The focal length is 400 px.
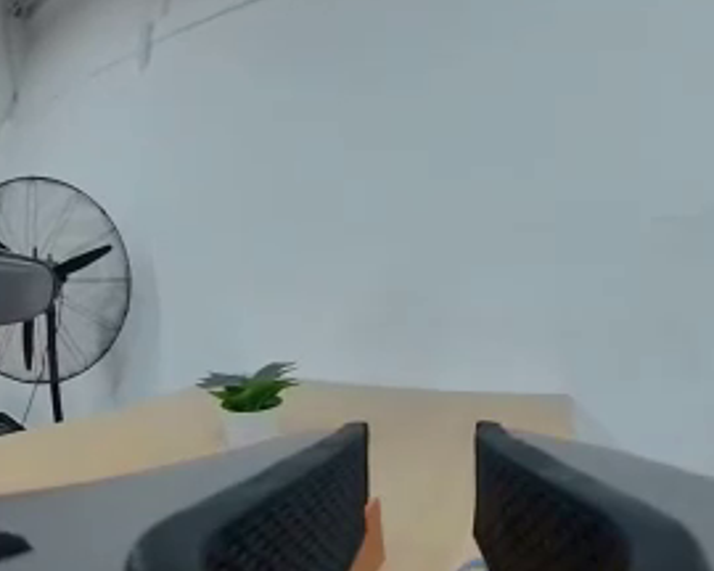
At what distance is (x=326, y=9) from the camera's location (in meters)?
1.149

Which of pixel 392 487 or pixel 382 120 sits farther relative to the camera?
pixel 382 120

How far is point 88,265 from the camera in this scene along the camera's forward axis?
1406mm

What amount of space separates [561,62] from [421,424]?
949 mm

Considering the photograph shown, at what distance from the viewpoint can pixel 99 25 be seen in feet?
5.785

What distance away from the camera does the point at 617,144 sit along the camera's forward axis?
31.39 inches

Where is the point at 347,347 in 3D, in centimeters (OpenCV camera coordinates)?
(-2.8, 17.6, 114.2)

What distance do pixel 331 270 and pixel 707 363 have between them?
1.013m

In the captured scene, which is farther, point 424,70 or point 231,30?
point 231,30

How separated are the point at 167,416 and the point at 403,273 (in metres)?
0.661

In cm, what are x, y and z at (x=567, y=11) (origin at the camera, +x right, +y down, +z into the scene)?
(54.8, -73.5, 82.2)

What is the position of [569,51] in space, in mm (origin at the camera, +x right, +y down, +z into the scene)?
(541, -607, 830)

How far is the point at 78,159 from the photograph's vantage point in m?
1.778

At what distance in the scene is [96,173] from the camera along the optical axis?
169.5cm

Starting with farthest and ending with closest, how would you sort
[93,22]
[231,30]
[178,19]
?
1. [93,22]
2. [178,19]
3. [231,30]

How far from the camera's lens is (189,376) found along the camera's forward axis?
1.430 metres

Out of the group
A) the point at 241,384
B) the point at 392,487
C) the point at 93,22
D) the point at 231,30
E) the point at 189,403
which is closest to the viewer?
the point at 392,487

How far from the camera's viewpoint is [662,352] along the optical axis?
777 mm

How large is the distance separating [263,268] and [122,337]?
80.7 centimetres

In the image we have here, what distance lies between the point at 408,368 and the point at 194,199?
0.950m

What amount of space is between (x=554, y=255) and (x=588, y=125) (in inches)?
13.49

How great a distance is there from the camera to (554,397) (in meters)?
0.873

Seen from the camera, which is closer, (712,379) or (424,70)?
(712,379)
